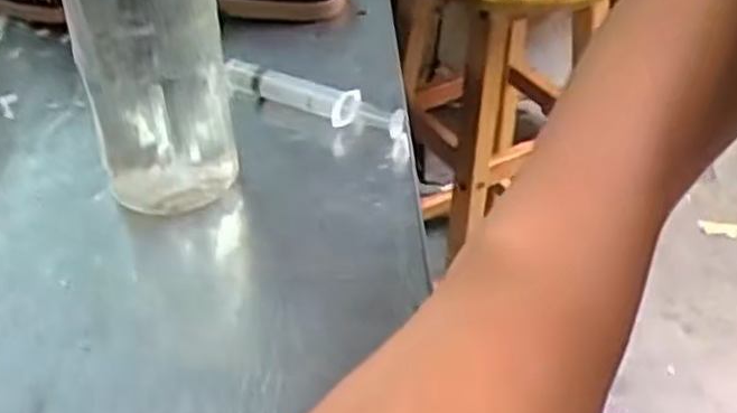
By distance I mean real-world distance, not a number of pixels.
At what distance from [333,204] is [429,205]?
1069 millimetres

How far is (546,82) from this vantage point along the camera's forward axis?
1.20 m

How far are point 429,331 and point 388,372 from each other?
0.059 ft

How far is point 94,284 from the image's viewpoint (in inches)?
14.78

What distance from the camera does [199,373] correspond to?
1.121 ft

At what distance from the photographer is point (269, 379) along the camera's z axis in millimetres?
339

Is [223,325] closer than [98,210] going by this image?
Yes

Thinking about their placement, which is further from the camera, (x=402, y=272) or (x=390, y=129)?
(x=390, y=129)

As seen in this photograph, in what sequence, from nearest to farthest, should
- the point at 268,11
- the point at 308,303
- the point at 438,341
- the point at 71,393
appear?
the point at 438,341 → the point at 71,393 → the point at 308,303 → the point at 268,11

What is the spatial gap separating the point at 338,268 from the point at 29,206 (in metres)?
0.16

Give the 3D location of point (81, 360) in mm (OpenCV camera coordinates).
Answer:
(-118, 63, 346)

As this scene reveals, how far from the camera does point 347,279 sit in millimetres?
380

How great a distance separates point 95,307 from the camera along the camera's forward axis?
1.204 ft

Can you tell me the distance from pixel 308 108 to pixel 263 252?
113mm

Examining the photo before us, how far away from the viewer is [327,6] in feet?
1.80

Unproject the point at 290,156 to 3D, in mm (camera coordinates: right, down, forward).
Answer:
(-43, -28, 462)

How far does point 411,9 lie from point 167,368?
2.607 feet

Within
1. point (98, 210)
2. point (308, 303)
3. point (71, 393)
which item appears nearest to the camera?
point (71, 393)

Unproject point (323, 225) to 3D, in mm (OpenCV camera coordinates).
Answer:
(-22, 9, 408)

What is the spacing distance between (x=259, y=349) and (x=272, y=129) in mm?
168

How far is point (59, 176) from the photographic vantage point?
1.426 ft

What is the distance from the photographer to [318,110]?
468 mm

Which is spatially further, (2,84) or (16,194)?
(2,84)
